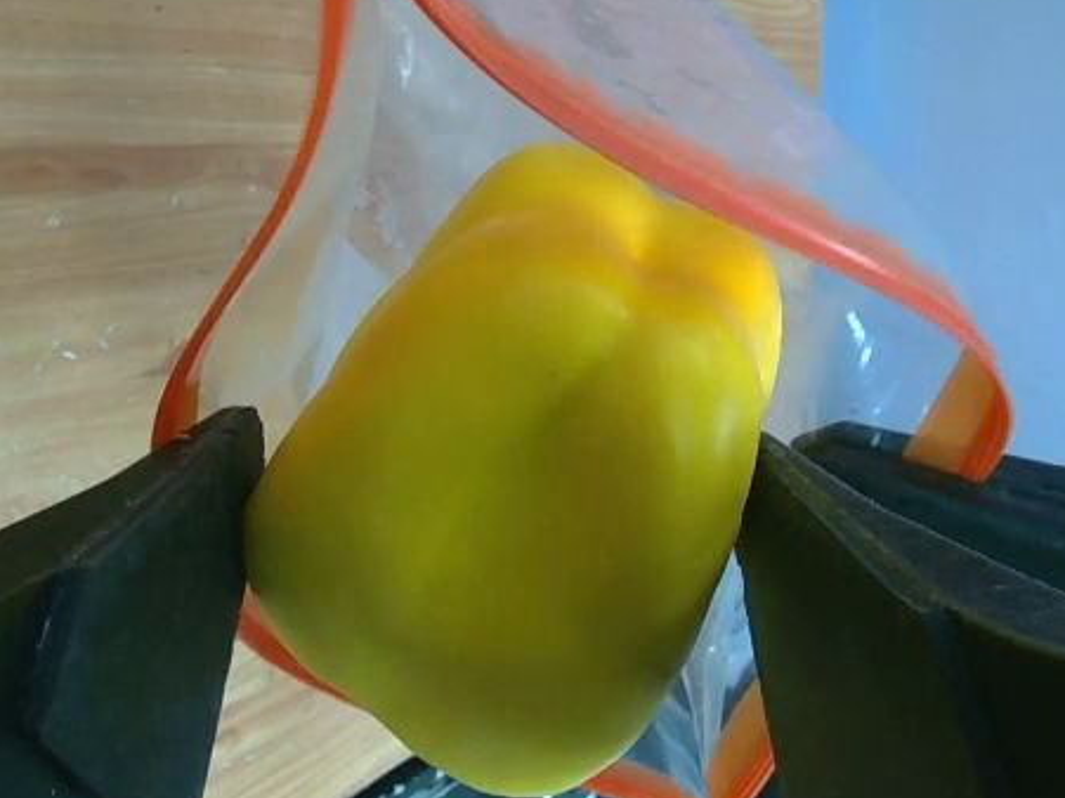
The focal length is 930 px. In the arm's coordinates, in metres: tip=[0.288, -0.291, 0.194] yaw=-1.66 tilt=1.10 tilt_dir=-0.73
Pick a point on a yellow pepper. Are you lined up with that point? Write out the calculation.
Yellow pepper: pixel (494, 518)
Spot straight below the gripper: (29, 351)
Offset right in the picture ≈ -0.023 m (measured in the arm's xy plane; from this camera angle, the point appears right of the landing spot)
Offset up in the picture ≈ -0.003 m
Picture right, in the arm's axes = (cos(yaw), sin(yaw)) = (cos(-1.66), sin(-1.66)) = (-0.089, -0.996)
Picture up, in the arm's axes = (-sin(yaw), cos(yaw)) = (0.996, -0.089)
Move = offset right × picture right + offset up × picture up = -0.023 × (-0.089, -0.996) + (-0.003) × (0.996, -0.089) = (-0.001, 0.023) m
Goal = tip + move = (0.288, -0.291) + (-0.001, 0.023) = (0.287, -0.268) m
Distance to move = √((-0.001)² + 0.023²) = 0.023 m
Lined up (within 0.02 m)? 0.023 ≥ 0.02, so no
